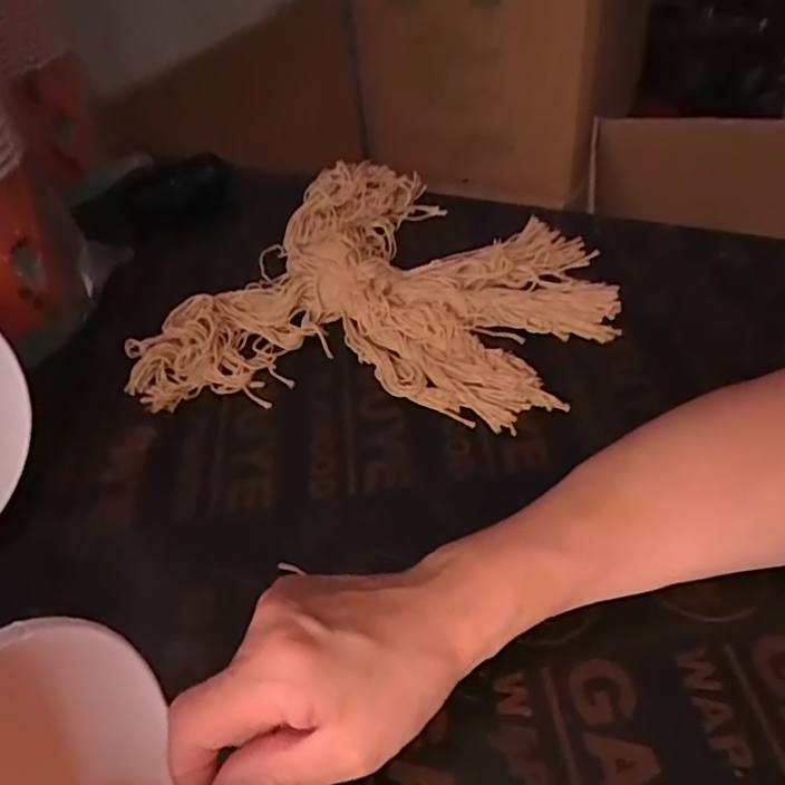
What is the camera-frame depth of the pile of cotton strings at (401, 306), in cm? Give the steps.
Edge pixels: (172, 312), (618, 333)
Actual size parallel to the image plane ≈ 34.8 cm
Apparent size = √((618 - 172)² + (333 - 312)²) = 446 px
Focal length ≈ 650 px
Depth = focal length · actual size / apparent size = 650 · 34.8 / 446 = 50.7 cm
